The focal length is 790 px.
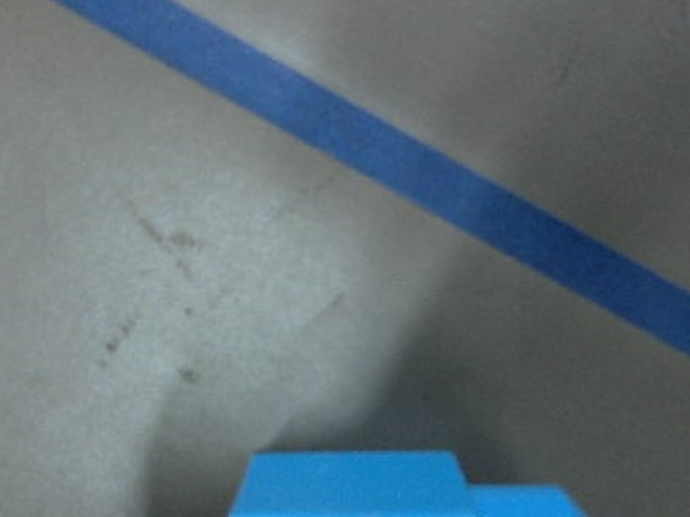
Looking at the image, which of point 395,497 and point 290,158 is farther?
point 290,158

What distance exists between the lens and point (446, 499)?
0.379 ft

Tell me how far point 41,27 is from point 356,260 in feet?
0.220

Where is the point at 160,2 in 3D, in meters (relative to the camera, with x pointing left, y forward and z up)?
(0.031, 0.137, 0.043)

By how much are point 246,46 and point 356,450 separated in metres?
0.074

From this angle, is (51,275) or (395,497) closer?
(395,497)

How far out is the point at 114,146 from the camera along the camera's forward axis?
0.139 meters

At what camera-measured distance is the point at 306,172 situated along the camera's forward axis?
5.49 inches

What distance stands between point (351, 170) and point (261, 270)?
0.024m

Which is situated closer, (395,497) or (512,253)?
(395,497)

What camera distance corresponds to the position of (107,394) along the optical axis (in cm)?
14.2

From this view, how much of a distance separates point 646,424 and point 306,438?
0.063 meters

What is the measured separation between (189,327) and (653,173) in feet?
0.286

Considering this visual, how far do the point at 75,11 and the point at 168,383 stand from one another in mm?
67

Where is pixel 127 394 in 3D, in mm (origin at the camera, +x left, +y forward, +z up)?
(39, 142, -25)

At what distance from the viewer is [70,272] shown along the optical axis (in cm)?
14.1

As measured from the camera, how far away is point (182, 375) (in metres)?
0.142

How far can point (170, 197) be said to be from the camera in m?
0.140

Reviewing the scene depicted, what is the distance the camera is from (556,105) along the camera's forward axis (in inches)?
5.46

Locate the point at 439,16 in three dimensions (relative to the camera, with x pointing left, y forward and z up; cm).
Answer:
(-1.6, 13.7, 4.2)

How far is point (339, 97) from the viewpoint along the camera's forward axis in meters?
0.138
